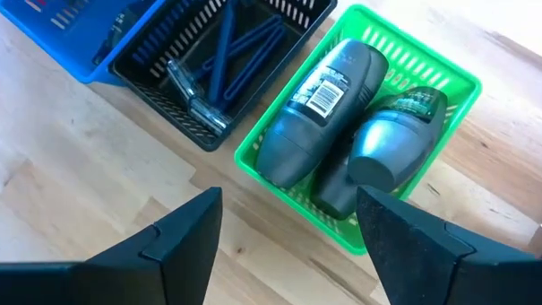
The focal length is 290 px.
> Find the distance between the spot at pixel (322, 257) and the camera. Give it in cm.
25.2 centimeters
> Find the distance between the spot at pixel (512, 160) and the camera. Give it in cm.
25.2 centimeters
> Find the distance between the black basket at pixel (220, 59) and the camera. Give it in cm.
26.8 centimeters
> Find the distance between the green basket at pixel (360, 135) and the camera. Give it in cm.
19.0 centimeters
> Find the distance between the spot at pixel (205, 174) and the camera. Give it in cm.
26.9 centimeters
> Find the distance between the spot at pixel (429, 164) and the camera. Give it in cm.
19.5 centimeters
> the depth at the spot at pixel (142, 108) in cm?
28.3 centimeters
